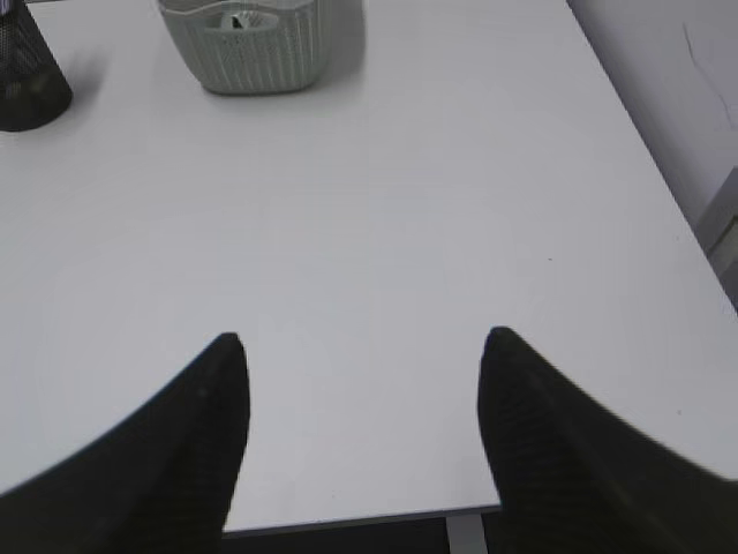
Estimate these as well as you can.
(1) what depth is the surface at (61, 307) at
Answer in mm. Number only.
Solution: 400
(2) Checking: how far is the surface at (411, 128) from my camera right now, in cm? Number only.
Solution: 49.6
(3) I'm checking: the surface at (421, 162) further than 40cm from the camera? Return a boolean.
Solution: True
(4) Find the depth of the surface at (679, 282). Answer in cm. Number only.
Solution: 39.1
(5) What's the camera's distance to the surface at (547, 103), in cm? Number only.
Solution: 50.6
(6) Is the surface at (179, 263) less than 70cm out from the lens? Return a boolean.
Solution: True
